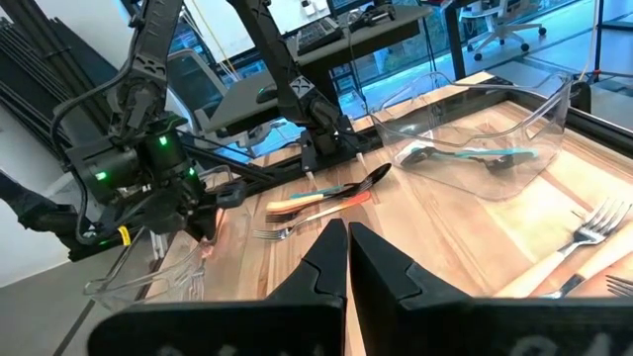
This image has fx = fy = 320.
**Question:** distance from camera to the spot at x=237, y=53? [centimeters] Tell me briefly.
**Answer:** The spot at x=237, y=53 appears at a camera distance of 300.1 cm.

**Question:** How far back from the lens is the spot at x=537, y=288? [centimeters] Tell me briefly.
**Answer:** The z-distance from the camera to the spot at x=537, y=288 is 30.8 cm.

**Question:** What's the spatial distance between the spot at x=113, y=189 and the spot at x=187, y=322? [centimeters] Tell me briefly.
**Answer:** The spot at x=113, y=189 and the spot at x=187, y=322 are 44.9 cm apart.

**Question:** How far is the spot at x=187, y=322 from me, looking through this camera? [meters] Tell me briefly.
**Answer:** From the lens, the spot at x=187, y=322 is about 0.034 m away.

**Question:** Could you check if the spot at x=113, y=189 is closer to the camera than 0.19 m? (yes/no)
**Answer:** No

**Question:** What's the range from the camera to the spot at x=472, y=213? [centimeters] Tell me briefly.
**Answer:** From the viewpoint of this photo, the spot at x=472, y=213 is 41.8 cm away.

